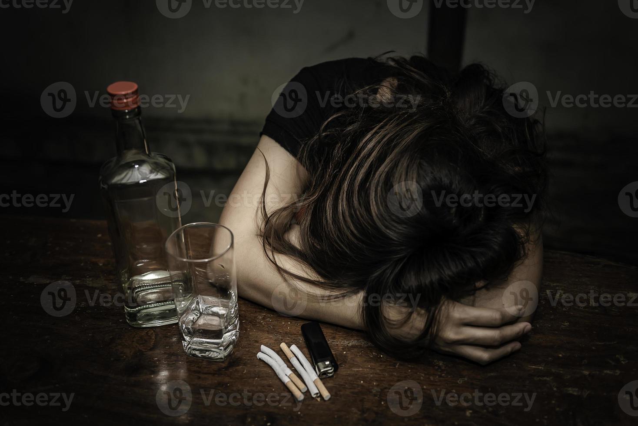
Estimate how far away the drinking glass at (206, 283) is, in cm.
78.2
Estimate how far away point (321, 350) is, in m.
0.779
